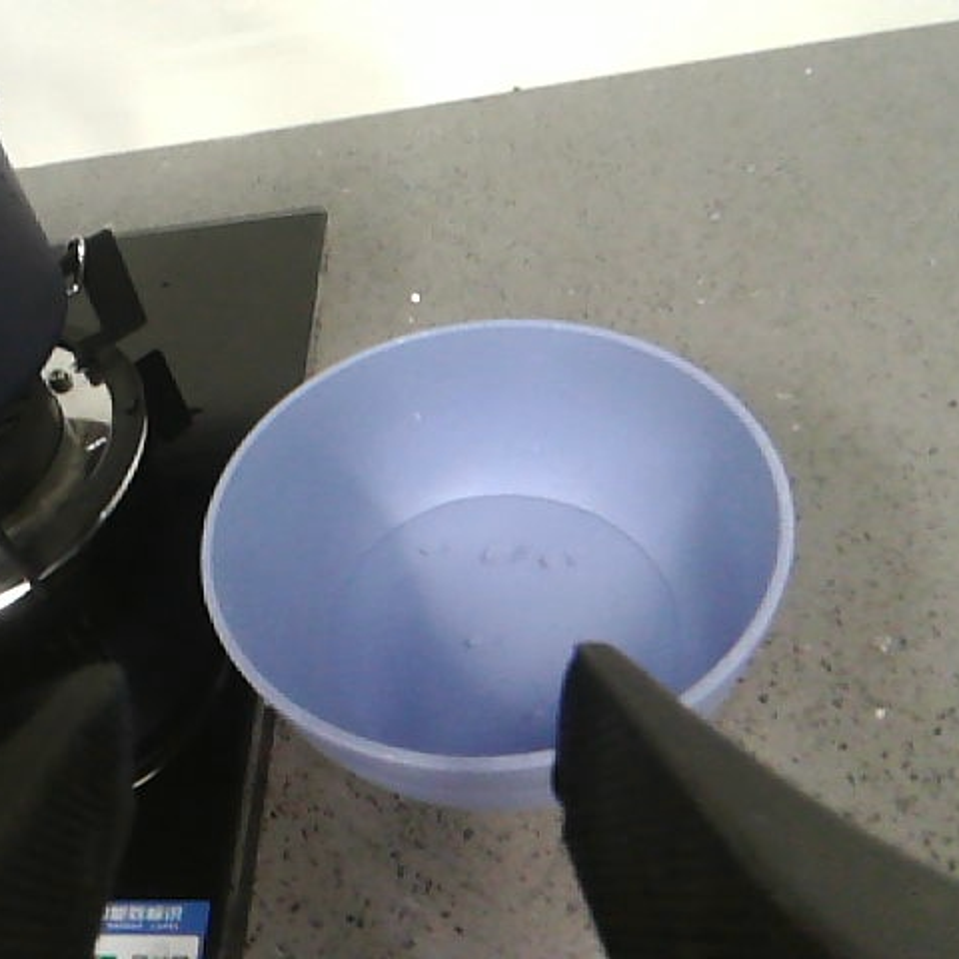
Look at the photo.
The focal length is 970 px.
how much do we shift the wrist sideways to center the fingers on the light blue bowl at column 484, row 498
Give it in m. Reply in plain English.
The lateral shift required before the jaws line up with the light blue bowl at column 484, row 498 is 0.05m to the right.
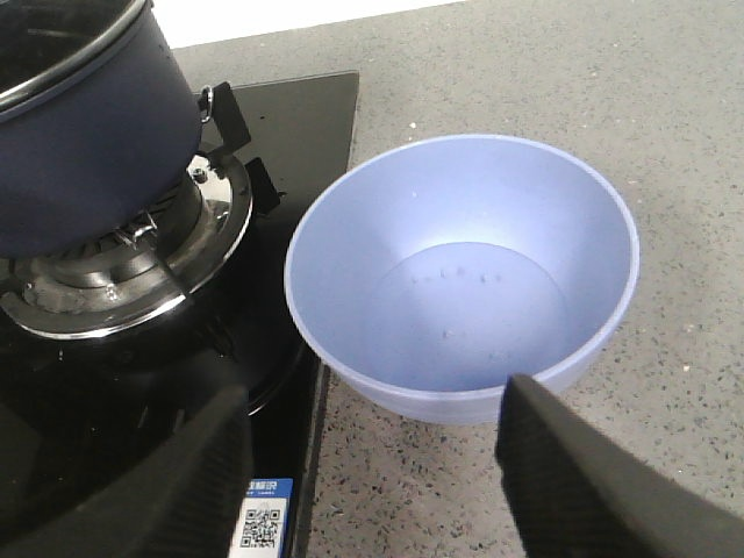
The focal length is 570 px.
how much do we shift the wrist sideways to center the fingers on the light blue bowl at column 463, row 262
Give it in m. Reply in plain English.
The lateral shift required before the jaws line up with the light blue bowl at column 463, row 262 is 0.05m to the right.
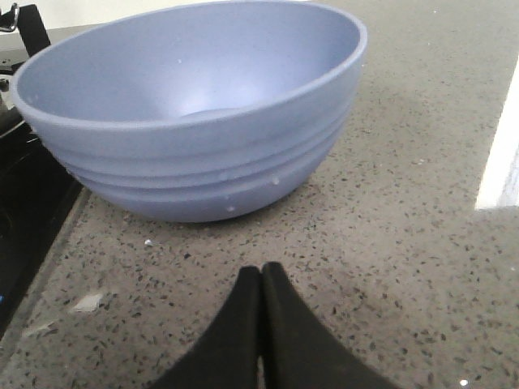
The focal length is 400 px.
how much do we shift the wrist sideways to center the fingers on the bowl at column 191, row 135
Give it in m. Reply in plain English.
The lateral shift required before the jaws line up with the bowl at column 191, row 135 is 0.02m to the left.
